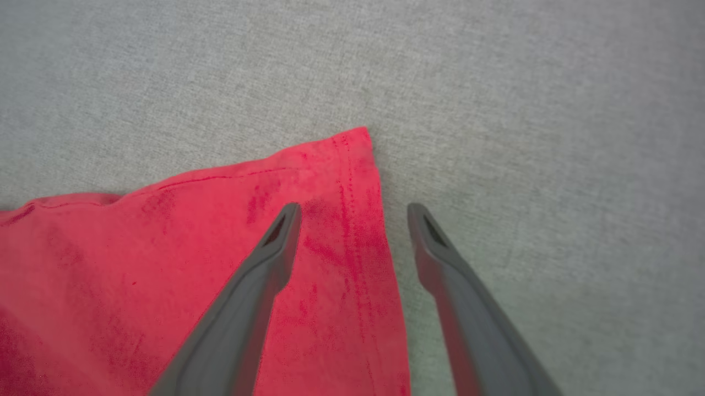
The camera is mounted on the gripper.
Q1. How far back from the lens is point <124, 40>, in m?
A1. That's 0.158 meters.

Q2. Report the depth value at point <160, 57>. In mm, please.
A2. Roughly 153 millimeters from the viewpoint.

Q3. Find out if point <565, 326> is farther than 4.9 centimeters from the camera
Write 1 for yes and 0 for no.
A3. 1

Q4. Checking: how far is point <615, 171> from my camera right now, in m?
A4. I'd say 0.120 meters.

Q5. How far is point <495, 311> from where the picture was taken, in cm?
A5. Maybe 6.3 centimeters.

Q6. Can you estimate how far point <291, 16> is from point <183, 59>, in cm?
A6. My estimate is 6.6 centimeters.

